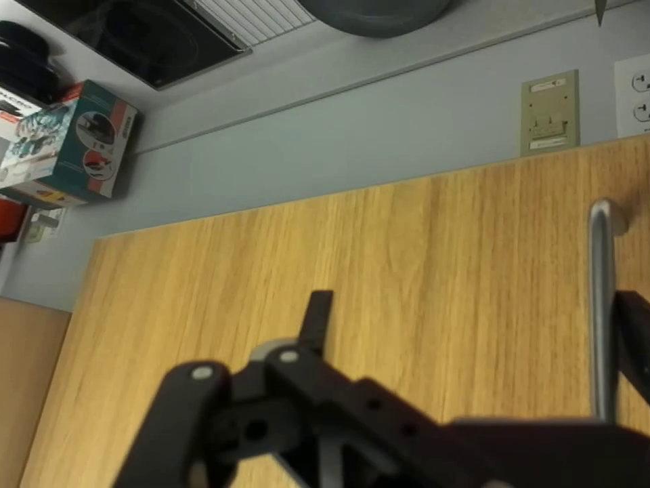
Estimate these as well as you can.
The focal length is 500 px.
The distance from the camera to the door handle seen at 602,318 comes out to 15 cm.
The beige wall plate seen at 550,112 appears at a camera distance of 62 cm.
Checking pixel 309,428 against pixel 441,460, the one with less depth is pixel 441,460.
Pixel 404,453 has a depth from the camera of 8 cm.
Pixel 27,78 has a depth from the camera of 113 cm.
